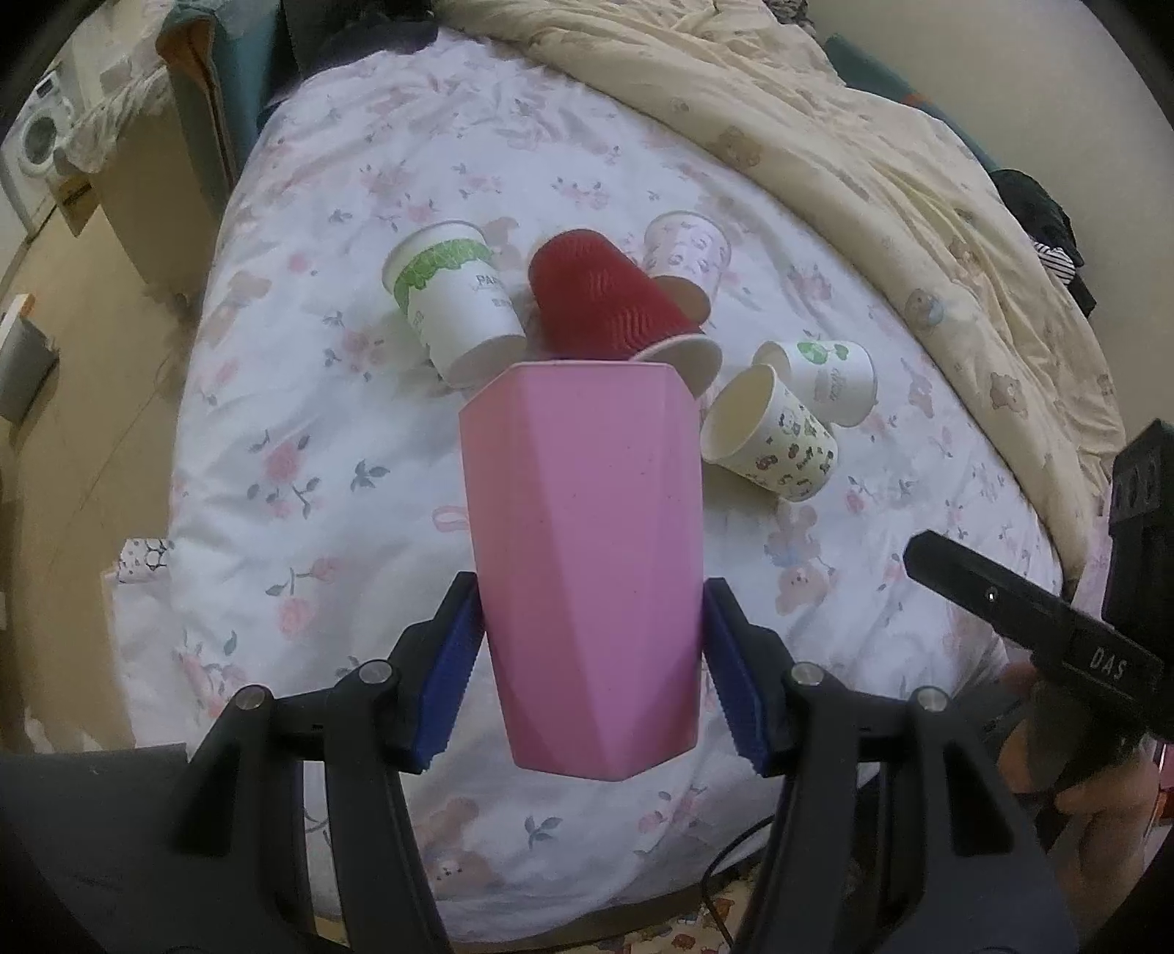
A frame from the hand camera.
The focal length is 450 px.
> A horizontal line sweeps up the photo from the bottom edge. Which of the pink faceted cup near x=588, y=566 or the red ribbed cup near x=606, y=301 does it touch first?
The pink faceted cup.
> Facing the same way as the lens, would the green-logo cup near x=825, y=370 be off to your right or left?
Right.
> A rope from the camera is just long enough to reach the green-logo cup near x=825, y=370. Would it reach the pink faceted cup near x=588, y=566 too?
Yes.
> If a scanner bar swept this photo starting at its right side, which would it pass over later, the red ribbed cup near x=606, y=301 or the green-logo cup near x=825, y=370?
The red ribbed cup.
